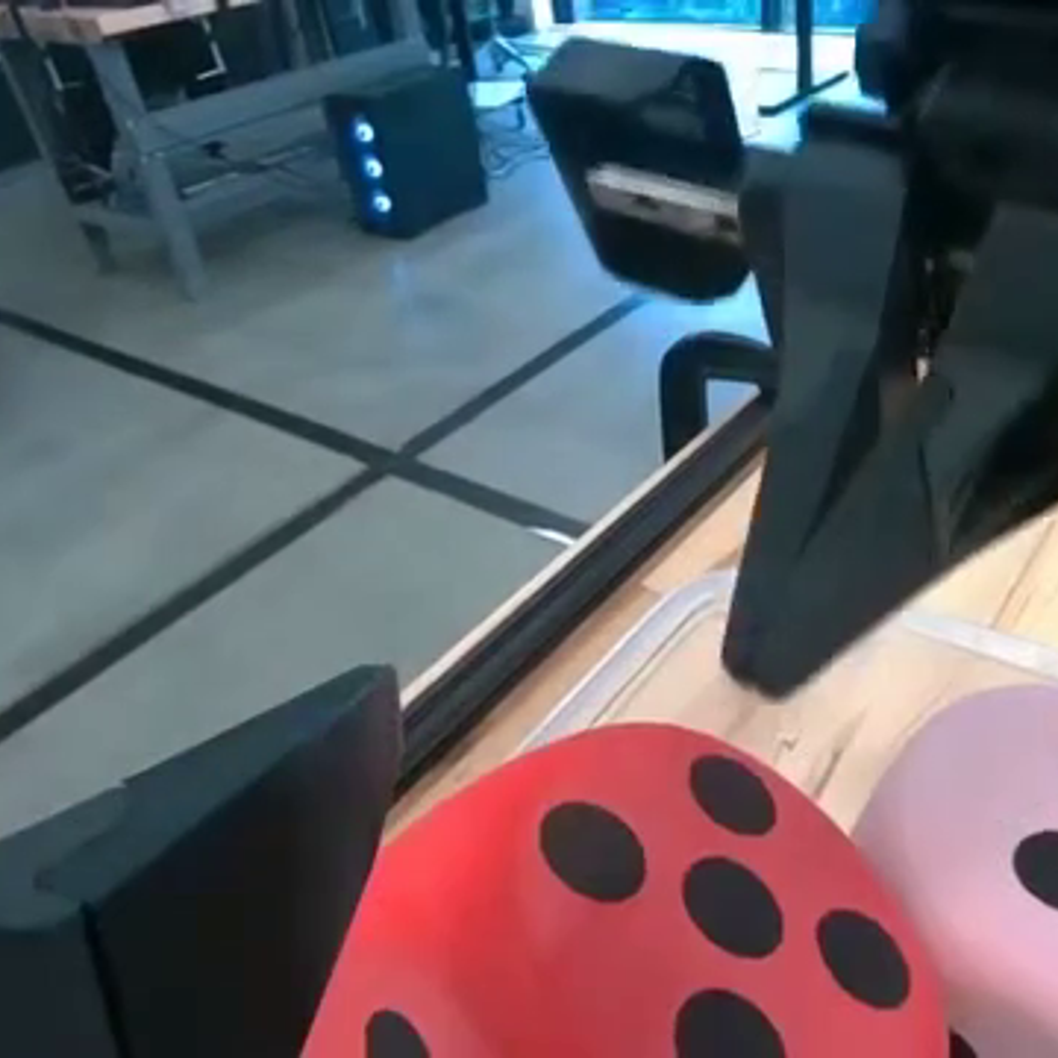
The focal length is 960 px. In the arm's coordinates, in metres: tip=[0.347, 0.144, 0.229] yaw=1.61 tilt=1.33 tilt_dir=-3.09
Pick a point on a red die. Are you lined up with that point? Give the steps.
Red die: at (612, 912)
Going straight down, the gripper lands at: (772, 951)
Error right in the picture ≈ -0.022 m
Error up in the picture ≈ -0.001 m
Picture right, in the arm's axes = (cos(yaw), sin(yaw)) = (cos(1.61), sin(1.61)) = (-0.039, 0.999)
Picture up, in the arm's axes = (-sin(yaw), cos(yaw)) = (-0.999, -0.039)
Move = error right × picture right + error up × picture up = -0.022 × (-0.039, 0.999) + (-0.001) × (-0.999, -0.039) = (0.002, -0.022) m
New position = tip + move = (0.347, 0.144) + (0.002, -0.022) = (0.349, 0.122) m
Distance to move = √(0.002² + (-0.022)²) = 0.022 m
Lined up (within 0.02 m)? 0.022 ≥ 0.02, so no
